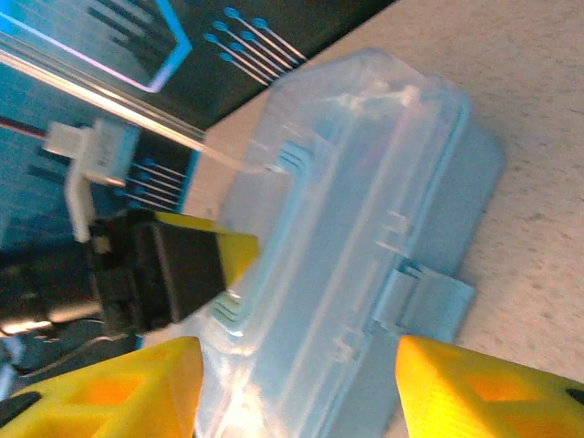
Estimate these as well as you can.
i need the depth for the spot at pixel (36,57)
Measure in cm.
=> around 72 cm
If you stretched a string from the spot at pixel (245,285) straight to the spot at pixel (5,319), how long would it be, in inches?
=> around 5 in
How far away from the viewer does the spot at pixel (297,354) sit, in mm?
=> around 210 mm
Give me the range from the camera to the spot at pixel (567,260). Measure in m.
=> around 0.20 m
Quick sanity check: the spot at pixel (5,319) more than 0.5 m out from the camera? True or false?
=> false
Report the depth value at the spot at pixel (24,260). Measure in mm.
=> around 209 mm
